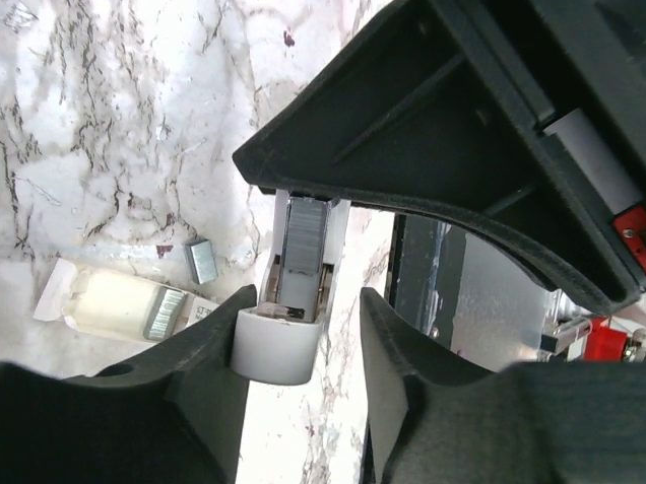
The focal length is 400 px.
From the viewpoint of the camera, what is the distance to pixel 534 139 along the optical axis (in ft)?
0.316

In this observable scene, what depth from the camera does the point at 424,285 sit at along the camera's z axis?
0.416 metres

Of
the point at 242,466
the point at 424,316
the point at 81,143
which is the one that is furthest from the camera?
the point at 424,316

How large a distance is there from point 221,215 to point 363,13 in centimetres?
18.9

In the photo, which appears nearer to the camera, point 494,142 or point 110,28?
point 494,142

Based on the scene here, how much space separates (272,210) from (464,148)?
0.168 m

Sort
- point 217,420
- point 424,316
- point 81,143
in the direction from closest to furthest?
1. point 217,420
2. point 81,143
3. point 424,316

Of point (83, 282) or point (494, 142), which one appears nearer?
point (494, 142)

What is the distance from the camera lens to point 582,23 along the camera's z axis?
91 mm

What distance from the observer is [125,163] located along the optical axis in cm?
19.7

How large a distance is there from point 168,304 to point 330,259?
0.402ft

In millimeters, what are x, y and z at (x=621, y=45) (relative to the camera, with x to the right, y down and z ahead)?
(68, -45, 90)

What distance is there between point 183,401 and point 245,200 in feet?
0.610

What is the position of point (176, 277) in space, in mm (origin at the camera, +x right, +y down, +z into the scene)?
(-83, 20, 225)

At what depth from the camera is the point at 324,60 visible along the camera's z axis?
278mm

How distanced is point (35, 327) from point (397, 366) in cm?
17.9

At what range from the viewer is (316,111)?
0.411 ft

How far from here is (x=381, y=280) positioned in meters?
0.363

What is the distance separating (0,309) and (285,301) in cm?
13.1

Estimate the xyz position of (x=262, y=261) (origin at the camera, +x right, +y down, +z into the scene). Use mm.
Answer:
(-40, 13, 265)

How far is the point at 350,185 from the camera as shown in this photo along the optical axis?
124mm

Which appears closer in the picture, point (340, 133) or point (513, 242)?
point (513, 242)

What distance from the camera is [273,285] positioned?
14.0 centimetres
